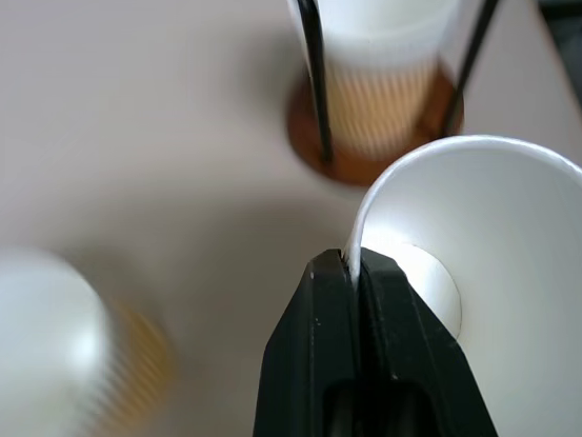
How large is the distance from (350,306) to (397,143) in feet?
0.61

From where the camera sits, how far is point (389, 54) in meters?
0.17

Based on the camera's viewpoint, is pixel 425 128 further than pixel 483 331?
Yes

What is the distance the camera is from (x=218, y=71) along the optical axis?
0.28 metres

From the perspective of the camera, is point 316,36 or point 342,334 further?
point 316,36

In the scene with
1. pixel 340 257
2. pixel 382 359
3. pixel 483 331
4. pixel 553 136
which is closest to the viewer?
pixel 382 359

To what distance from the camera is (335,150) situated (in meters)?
0.24

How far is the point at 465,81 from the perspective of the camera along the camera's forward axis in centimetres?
19.1

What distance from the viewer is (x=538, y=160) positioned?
8.9cm

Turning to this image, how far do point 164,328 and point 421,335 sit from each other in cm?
18.9

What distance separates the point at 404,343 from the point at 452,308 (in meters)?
0.10

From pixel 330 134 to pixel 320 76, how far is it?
0.151 ft

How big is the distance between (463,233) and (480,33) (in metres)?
0.09

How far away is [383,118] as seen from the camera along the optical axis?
21.4 cm

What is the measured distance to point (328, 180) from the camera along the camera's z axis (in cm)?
24.7

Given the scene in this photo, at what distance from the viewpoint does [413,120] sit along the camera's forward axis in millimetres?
229

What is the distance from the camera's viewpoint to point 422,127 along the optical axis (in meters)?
0.24

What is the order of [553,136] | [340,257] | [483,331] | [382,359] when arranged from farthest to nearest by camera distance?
1. [553,136]
2. [483,331]
3. [340,257]
4. [382,359]

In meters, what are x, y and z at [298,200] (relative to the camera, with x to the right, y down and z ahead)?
(0.004, -0.010, 0.245)

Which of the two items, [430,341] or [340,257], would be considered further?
[340,257]

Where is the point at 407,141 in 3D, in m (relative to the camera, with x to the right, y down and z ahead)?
(0.067, -0.044, 0.239)

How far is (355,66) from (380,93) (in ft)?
0.07

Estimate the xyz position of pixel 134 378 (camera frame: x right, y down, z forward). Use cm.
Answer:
(-6.5, 6.7, 17.1)
